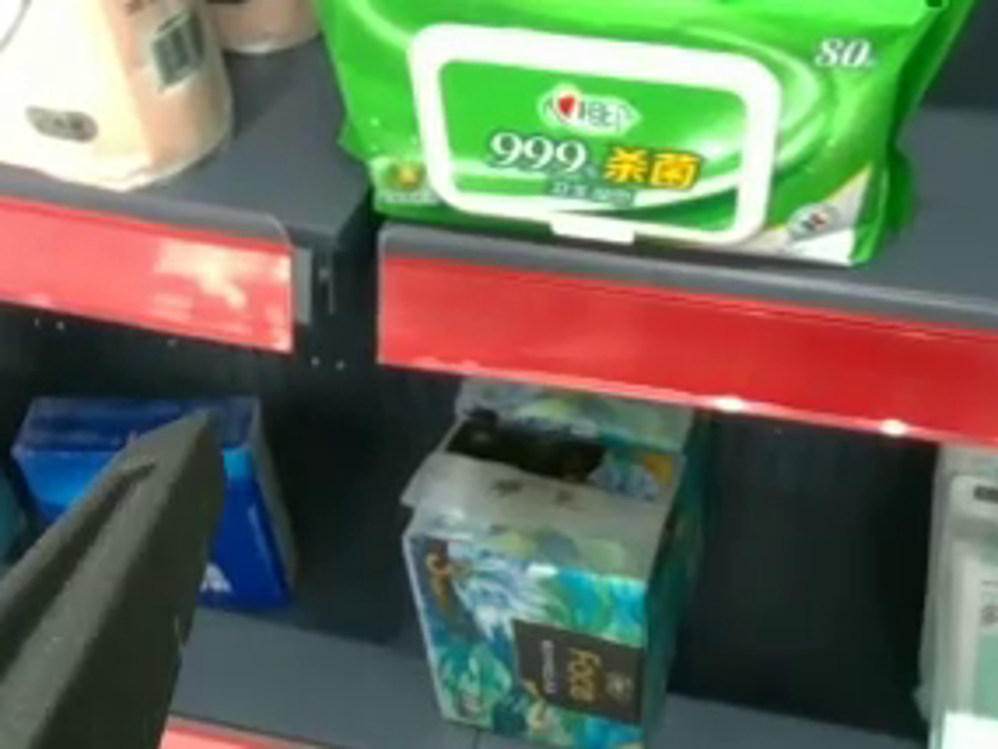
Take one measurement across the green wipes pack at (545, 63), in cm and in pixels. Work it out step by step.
Physical span ≈ 18.7 cm
Endpoints: (331, 51), (925, 85)
Apparent span = √((925 − 331)² + (85 − 51)²) = 595 px
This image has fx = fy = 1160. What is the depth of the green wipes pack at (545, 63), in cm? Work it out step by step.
Distance = focal length × physical span ÷ apparent span = 1160 × 18.7 ÷ 595 = 36.5 cm
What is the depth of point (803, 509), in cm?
83.4
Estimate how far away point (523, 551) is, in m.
0.58
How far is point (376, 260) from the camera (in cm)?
43.9
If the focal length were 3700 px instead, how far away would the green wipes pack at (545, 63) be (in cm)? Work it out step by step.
Distance = focal length × physical span ÷ apparent span = 3700 × 18.7 ÷ 595 = 116.3 cm
